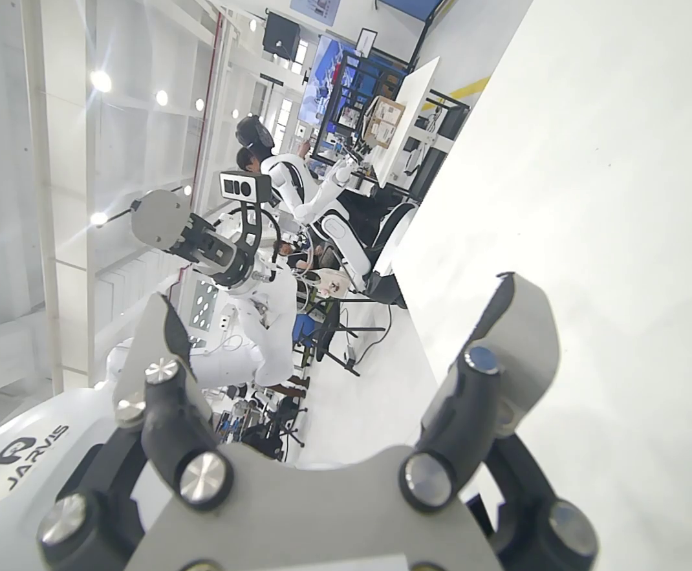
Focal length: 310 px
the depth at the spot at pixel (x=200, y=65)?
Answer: 470.1 cm
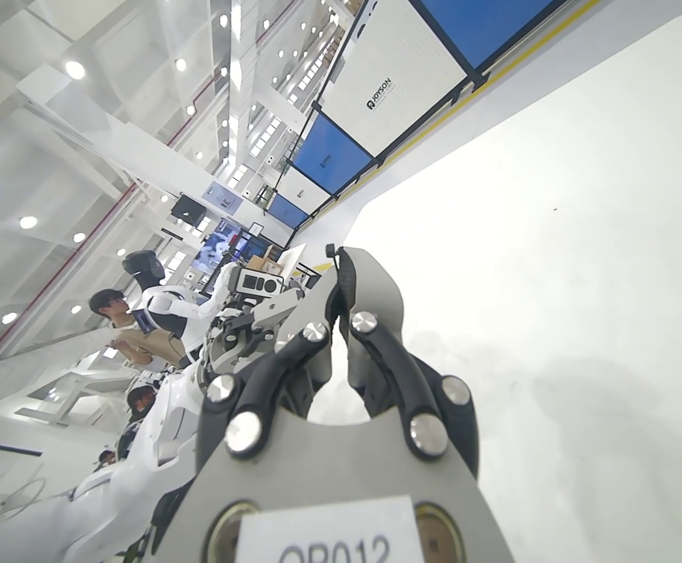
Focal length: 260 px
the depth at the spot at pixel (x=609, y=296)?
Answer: 17.7 cm
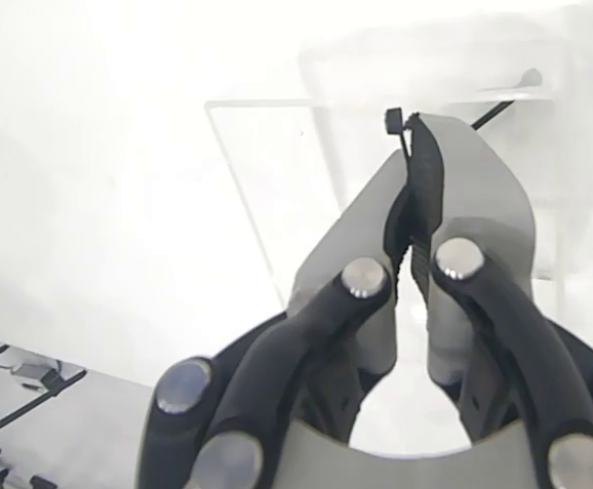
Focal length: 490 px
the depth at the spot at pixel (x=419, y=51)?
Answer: 12.6 cm
